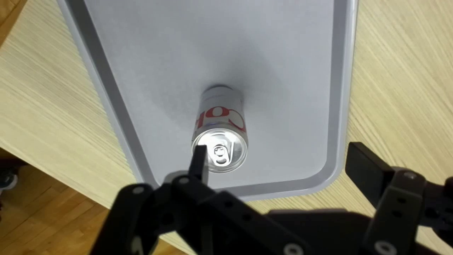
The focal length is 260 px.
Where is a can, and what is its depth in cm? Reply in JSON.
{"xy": [221, 113], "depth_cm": 25.7}
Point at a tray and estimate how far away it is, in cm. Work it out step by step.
Position in the image: (290, 88)
Edge pixels: (101, 100), (348, 100)
Span in pixels = 348 - 101 = 247 px
Real span ≈ 30.6 cm
Depth = focal length * real span / span in pixels = 260 * 30.6 / 247 = 32.2 cm
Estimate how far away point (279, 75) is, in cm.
32.0
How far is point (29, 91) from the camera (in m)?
0.33
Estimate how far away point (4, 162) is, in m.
1.23
